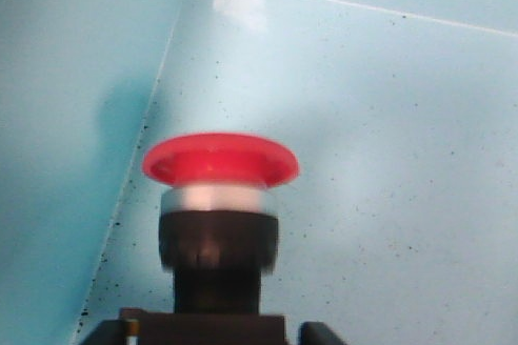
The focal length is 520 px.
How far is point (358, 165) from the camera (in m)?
0.197
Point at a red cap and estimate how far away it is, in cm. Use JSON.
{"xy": [219, 157], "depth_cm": 11.7}
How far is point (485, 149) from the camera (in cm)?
19.5
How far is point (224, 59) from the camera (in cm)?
20.8
